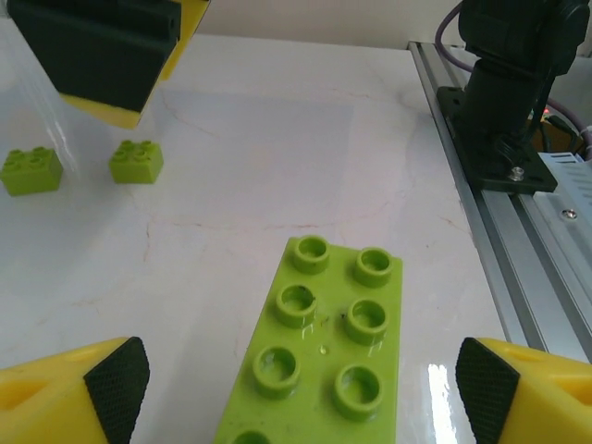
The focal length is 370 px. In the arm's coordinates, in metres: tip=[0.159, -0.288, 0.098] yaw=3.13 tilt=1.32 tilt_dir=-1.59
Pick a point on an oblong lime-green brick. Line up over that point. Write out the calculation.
Oblong lime-green brick: at (324, 351)
Spot straight below the gripper: (302, 356)
Gap right in the image ≈ 0.004 m
Gap up in the image ≈ -0.008 m
Image right, in the arm's axes = (cos(yaw), sin(yaw)) = (cos(3.13), sin(3.13)) = (-1.000, 0.012)
Image up, in the arm's axes = (-sin(yaw), cos(yaw)) = (-0.012, -1.000)
Move = gap right * image right + gap up * image up = 0.004 * (-1.000, 0.012) + (-0.008) * (-0.012, -1.000) = (-0.004, 0.008) m
New position = tip + move = (0.159, -0.288) + (-0.004, 0.008) = (0.155, -0.280) m
Distance to move = sqrt((-0.004)^2 + 0.008^2) = 0.009 m
Already lined up (within 0.02 m)? 0.009 < 0.02, so yes
